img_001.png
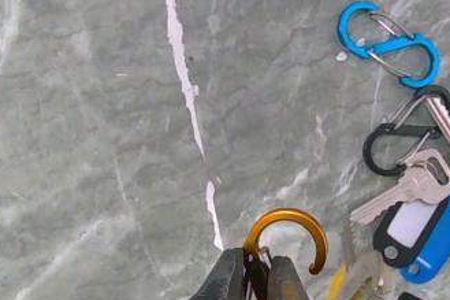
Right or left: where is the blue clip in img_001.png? Right.
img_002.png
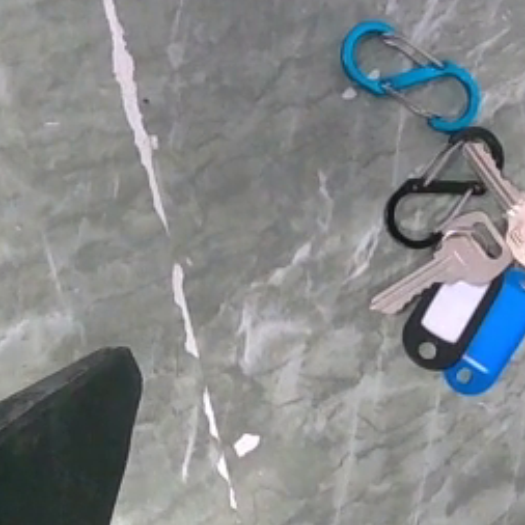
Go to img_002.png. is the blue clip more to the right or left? Right.
